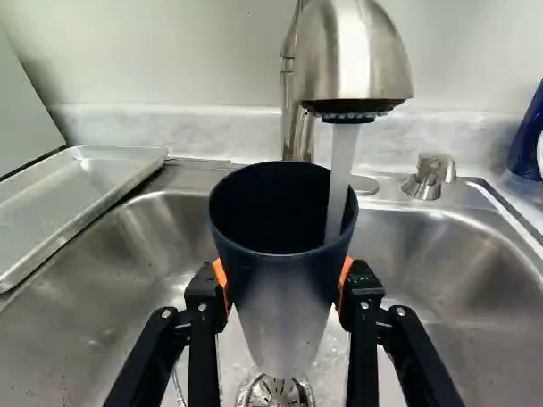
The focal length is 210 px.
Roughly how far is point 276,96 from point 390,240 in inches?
12.04

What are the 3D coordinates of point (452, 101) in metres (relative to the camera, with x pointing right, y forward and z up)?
(0.295, 0.338, 0.167)

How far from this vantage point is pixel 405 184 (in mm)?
325

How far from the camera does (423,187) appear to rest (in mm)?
303

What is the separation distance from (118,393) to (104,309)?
0.282 meters

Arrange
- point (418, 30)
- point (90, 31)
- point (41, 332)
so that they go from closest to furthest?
point (41, 332) → point (418, 30) → point (90, 31)

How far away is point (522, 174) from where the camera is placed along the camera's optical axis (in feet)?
0.948

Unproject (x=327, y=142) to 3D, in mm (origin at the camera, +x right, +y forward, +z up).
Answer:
(100, 384, 108)

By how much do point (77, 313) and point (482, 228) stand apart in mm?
517

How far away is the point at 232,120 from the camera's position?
1.309ft

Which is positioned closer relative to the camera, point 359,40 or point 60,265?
point 359,40

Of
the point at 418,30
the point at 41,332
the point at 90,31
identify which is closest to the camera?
the point at 41,332

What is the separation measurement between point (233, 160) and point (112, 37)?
283 mm

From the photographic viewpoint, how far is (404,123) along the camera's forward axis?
34.8 cm

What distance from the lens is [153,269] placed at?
37.5 centimetres

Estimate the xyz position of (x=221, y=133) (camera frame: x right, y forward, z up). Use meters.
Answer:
(-0.093, 0.414, 0.131)

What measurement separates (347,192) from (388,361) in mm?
341

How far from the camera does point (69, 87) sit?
443mm

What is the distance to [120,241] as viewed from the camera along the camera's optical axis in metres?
0.320

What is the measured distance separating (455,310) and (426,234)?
122 mm

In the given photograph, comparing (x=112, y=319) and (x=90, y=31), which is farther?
(x=90, y=31)

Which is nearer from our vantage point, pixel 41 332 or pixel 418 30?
pixel 41 332

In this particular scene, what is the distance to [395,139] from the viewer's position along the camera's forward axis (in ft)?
1.188
